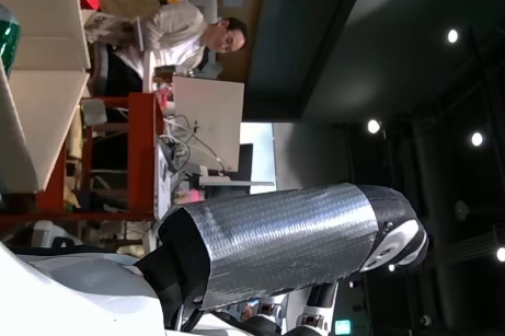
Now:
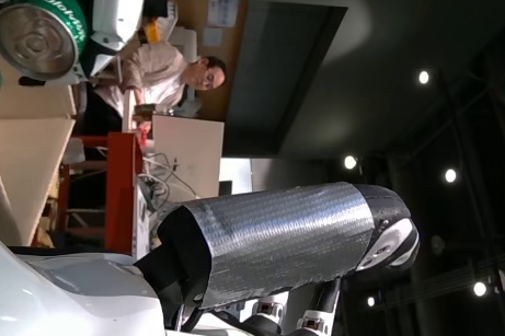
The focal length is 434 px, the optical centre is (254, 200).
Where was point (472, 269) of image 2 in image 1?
[496, 236]
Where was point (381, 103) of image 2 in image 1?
[407, 64]
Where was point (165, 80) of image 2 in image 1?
[186, 41]
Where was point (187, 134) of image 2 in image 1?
[207, 95]
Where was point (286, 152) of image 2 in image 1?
[308, 116]
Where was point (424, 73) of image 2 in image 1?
[453, 32]
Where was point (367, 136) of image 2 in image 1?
[392, 99]
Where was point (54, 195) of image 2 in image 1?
[77, 155]
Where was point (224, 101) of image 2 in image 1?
[245, 63]
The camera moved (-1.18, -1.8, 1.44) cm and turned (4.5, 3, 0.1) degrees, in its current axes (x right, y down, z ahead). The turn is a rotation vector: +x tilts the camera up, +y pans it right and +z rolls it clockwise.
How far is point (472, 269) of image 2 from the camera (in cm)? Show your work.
Match in image 1: (496, 236)
Lens distortion: small
Without the rotation = (496, 236) rotated by (-4.5, -3, -0.1) degrees = (469, 269)
Parallax in x = 469 − 472 = -3 px, too small to triangulate
Depth ≈ 433.1 cm
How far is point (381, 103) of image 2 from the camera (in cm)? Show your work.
Match in image 1: (407, 64)
Lens distortion: small
Without the rotation = (407, 64) rotated by (-4.5, -3, -0.1) degrees = (379, 102)
Parallax in x = 379 − 381 = -2 px, too small to triangulate
Depth ≈ 486.7 cm
